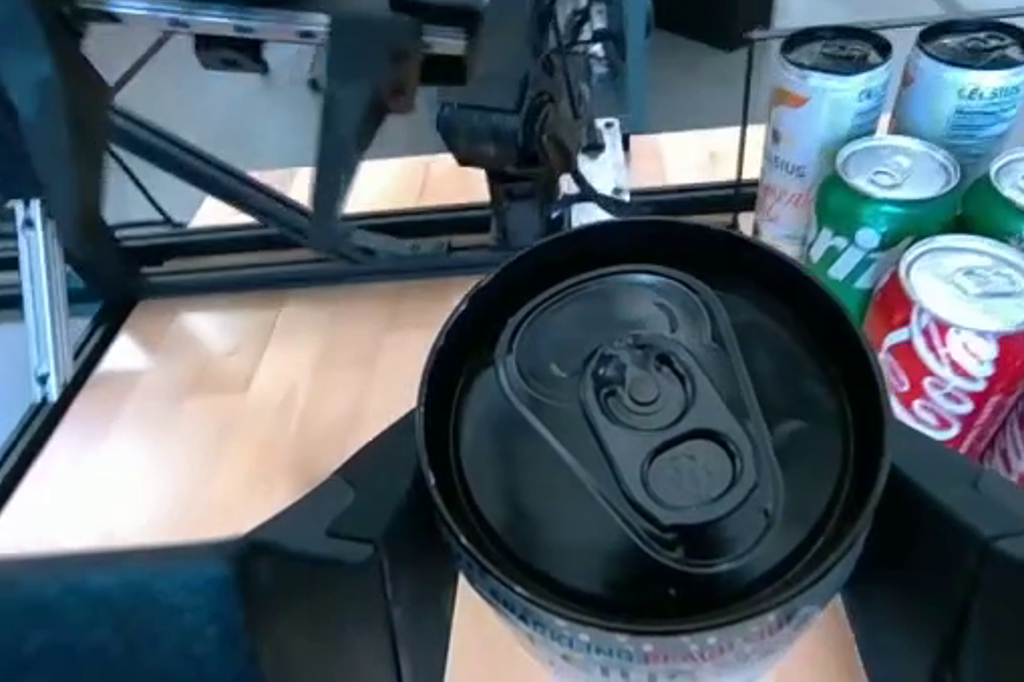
### If you read the photo like a line of English text, does the red Coca-Cola can at pixel 960,308 come after or before the middle?
After

### Seen through the front of a slide of this image, which side holds the red Coca-Cola can at pixel 960,308, left or right?
Right

